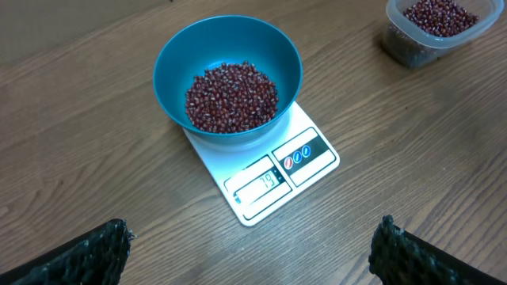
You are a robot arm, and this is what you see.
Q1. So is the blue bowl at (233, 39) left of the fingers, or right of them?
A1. left

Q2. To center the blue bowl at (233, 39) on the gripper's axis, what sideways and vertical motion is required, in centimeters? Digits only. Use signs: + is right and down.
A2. -2.8, -4.6

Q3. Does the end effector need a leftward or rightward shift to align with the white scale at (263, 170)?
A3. right

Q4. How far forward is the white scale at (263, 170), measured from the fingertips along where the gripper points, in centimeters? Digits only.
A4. 20.8

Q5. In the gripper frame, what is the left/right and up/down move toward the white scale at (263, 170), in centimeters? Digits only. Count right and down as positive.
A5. 1.2, 10.3

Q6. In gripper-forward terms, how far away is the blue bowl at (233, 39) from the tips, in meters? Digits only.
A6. 0.301

